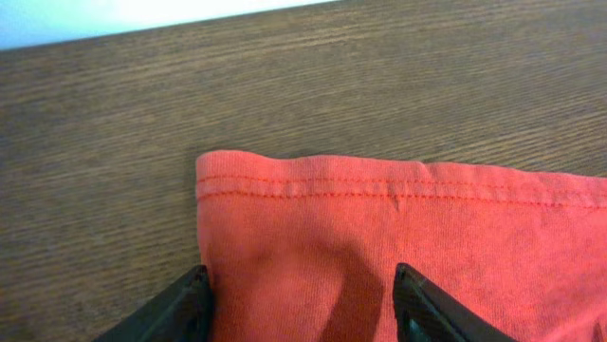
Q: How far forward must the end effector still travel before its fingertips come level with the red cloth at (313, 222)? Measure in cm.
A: 1.8 cm.
